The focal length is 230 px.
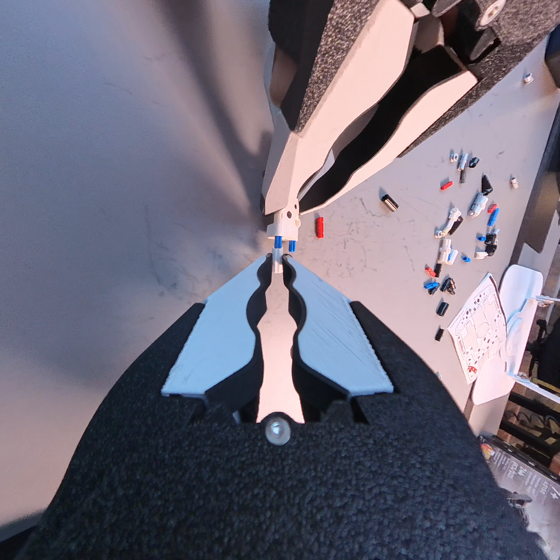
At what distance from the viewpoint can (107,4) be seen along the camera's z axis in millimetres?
105

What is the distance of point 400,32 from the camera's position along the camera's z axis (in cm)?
6.7

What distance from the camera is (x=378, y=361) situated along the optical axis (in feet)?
0.236

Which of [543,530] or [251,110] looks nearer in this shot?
[251,110]

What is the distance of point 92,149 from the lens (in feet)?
0.365

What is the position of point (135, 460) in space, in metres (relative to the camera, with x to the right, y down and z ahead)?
(-0.029, 0.036, 0.047)

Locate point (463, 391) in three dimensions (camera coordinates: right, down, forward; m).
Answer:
(0.274, 0.166, 0.351)

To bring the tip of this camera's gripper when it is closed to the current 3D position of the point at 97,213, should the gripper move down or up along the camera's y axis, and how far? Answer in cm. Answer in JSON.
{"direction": "up", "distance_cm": 1.8}

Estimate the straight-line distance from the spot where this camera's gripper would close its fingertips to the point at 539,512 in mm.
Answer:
521

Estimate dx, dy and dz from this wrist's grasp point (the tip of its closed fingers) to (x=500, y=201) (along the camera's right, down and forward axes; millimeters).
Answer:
(286, -87, 152)

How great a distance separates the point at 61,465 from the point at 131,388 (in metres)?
0.122

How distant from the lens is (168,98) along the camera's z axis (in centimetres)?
12.2

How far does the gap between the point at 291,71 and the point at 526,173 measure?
418 mm

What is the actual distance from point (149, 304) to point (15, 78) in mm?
110

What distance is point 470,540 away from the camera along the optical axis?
0.125 ft

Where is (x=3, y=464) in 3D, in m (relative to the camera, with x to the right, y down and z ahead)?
(-0.136, 0.091, 0.115)

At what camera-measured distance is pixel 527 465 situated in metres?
0.356

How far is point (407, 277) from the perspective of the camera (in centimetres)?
24.2

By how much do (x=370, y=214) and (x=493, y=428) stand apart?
1.710 feet

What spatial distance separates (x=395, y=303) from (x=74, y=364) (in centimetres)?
25.4

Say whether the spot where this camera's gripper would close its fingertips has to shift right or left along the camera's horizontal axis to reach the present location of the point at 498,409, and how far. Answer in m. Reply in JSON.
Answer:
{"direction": "right", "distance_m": 0.405}

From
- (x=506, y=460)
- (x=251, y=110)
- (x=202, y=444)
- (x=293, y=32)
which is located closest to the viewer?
(x=202, y=444)

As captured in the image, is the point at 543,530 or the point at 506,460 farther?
the point at 506,460

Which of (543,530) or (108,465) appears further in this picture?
(543,530)

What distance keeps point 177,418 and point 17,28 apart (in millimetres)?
161

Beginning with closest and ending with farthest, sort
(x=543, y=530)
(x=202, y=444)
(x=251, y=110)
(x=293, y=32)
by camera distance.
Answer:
1. (x=202, y=444)
2. (x=293, y=32)
3. (x=251, y=110)
4. (x=543, y=530)

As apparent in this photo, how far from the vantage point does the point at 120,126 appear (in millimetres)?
115
